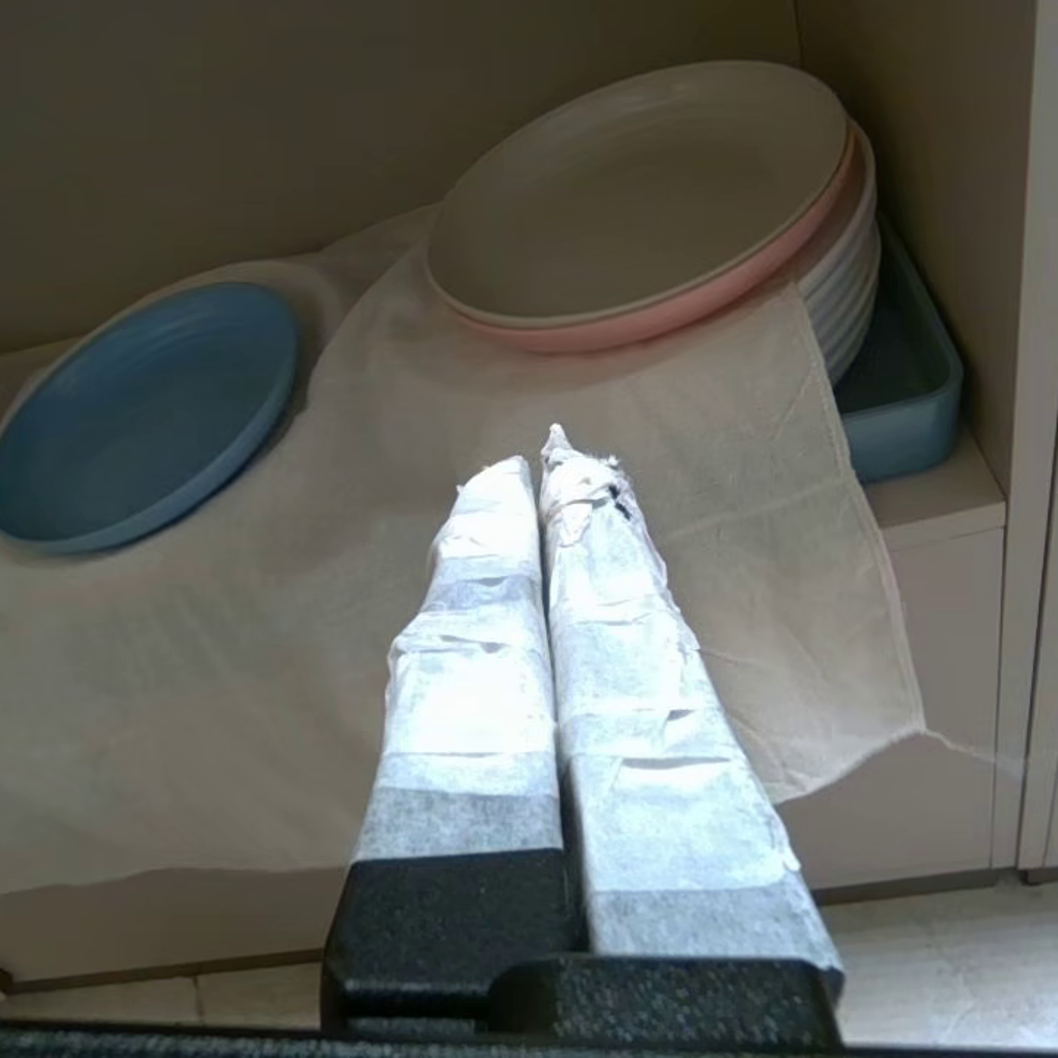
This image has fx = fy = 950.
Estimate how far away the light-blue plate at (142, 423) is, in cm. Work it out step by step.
Physical size ~ 19.1 cm
Endpoints: (22, 544), (274, 292)
Size in the image = sqrt((274 - 22)**2 + (544 - 292)**2) = 356 px
Depth = focal length * physical size / size in the image = 950 * 19.1 / 356 = 51.0 cm
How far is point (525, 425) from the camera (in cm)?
39.4
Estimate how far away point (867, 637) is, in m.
0.415
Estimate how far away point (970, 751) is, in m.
0.516
